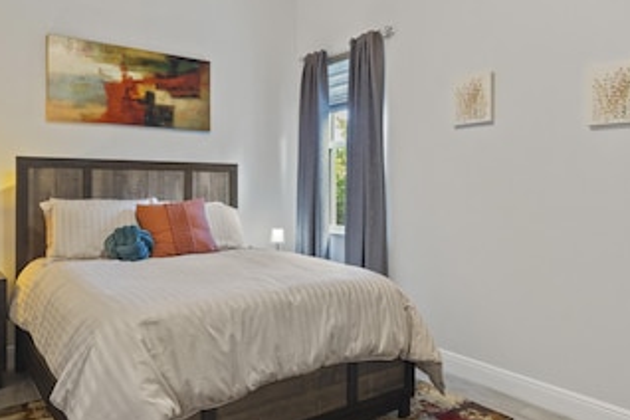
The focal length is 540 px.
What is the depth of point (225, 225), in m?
3.725
